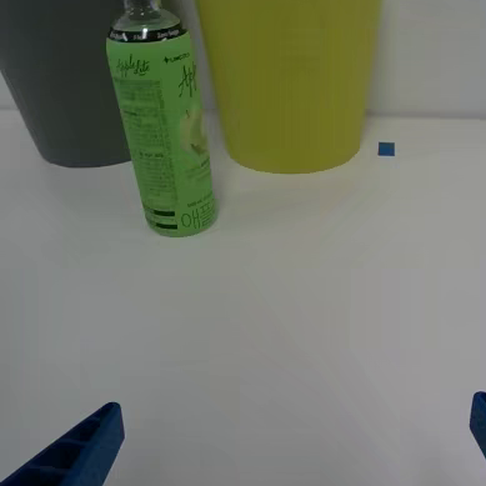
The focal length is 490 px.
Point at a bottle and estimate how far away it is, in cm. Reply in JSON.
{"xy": [153, 66], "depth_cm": 34.2}
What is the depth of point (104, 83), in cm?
49.3
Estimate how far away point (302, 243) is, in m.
0.419
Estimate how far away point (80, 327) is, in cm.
33.9
